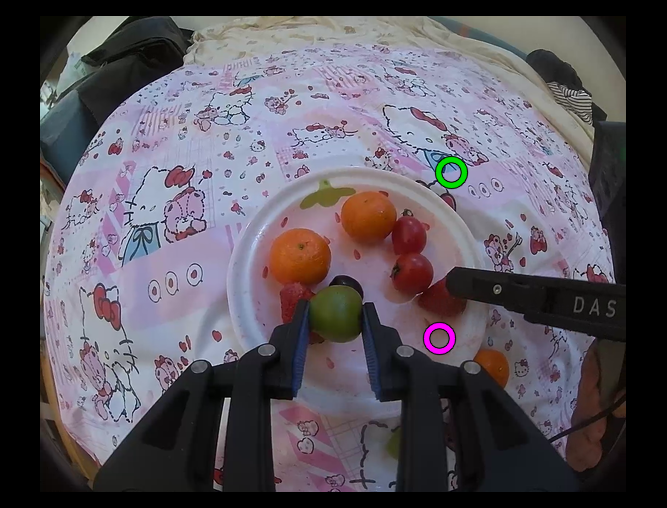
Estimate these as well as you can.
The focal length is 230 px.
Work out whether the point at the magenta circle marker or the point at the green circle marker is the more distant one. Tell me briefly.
My answer is the point at the green circle marker.
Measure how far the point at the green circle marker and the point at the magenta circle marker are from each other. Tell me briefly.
It comes to 17 cm.
